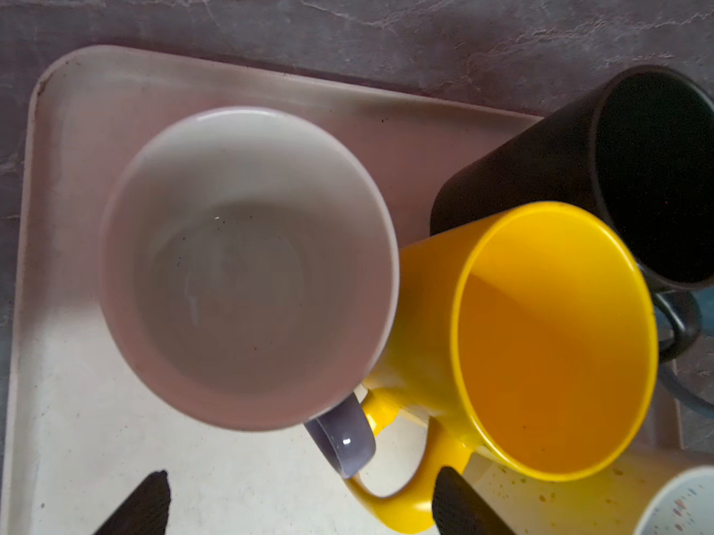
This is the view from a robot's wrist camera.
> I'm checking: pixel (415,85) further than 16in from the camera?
No
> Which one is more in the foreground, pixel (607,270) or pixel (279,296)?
Pixel (607,270)
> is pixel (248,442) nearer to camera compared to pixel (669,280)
No
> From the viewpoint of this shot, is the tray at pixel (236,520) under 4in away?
No
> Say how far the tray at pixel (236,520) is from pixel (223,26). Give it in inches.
9.5in
